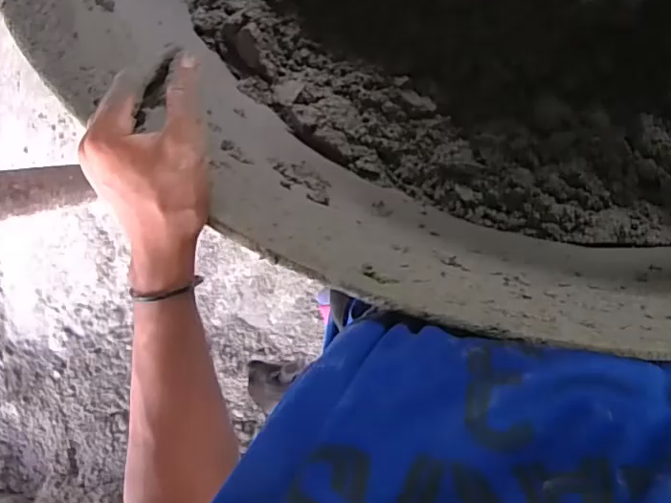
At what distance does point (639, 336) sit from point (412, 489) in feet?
0.59

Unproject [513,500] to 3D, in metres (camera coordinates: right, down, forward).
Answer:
(0.067, 0.100, 0.213)

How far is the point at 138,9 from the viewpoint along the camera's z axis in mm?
597

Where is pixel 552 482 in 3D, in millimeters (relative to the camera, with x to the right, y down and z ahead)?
(85, 97, 219)

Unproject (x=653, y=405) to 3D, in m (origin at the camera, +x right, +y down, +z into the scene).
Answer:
(0.178, 0.093, 0.297)

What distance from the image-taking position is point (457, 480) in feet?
0.74

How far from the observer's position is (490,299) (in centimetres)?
35.5

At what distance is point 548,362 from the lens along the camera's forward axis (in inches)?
11.16

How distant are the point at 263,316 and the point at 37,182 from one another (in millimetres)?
1188

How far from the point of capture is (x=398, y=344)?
32.5 centimetres

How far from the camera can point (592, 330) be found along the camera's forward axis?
32.5 cm

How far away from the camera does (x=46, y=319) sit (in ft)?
6.30

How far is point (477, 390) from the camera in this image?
0.855 feet

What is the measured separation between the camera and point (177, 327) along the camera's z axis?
0.36 meters
